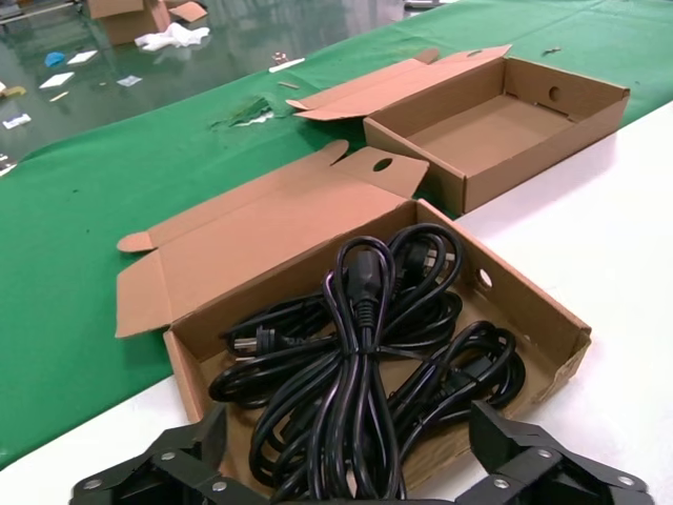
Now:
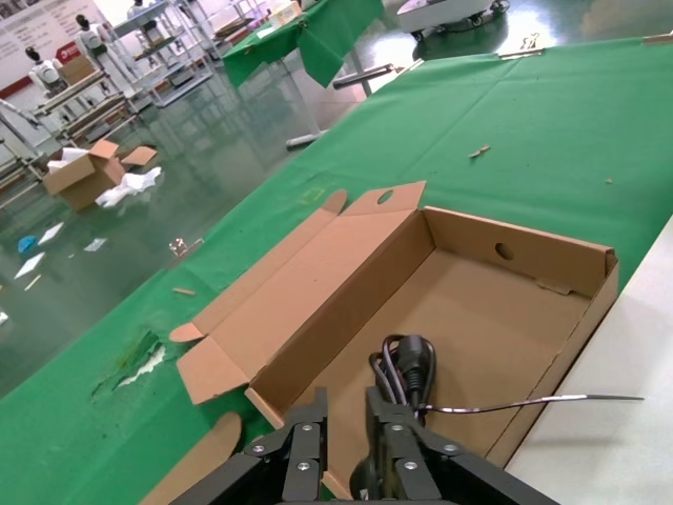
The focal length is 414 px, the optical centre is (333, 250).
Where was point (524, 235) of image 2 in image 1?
[574, 78]
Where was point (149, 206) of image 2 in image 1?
[186, 65]
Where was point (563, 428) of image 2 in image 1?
[559, 175]
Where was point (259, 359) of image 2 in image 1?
[372, 108]
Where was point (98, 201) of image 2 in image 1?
[138, 41]
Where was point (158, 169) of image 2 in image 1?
[205, 30]
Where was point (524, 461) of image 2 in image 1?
[532, 183]
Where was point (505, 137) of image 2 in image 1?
[573, 46]
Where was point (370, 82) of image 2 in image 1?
hidden
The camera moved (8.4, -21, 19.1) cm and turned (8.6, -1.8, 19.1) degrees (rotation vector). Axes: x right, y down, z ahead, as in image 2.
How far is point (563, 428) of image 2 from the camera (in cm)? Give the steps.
Same point in image 1: (559, 175)
Lens distortion: small
With the camera's turn undone = (559, 175) rotated by (-8.6, 1.8, -19.1) degrees = (543, 165)
Parallax in y = 165 - 428 = -263 px
Pixels from centre = 165 - 250 = -85 px
Depth = (focal length * move down - pixels from centre * move ahead) / parallax = (414 * (-21) - (-85) * 19.1) / (-263) = (-8694 - (-1623.5)) / (-263) = -7070.5 / (-263) = 26.9 cm
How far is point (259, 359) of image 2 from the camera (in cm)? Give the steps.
Same point in image 1: (372, 108)
Lens distortion: small
With the camera's turn undone = (372, 108) rotated by (-8.6, 1.8, -19.1) degrees = (346, 167)
Parallax in y = 167 - 359 = -192 px
Pixels from centre = 167 - 250 = -83 px
Depth = (focal length * move down - pixels from centre * move ahead) / parallax = (414 * (-21) - (-83) * 19.1) / (-192) = (-8694 - (-1585.3)) / (-192) = -7108.7 / (-192) = 37.0 cm
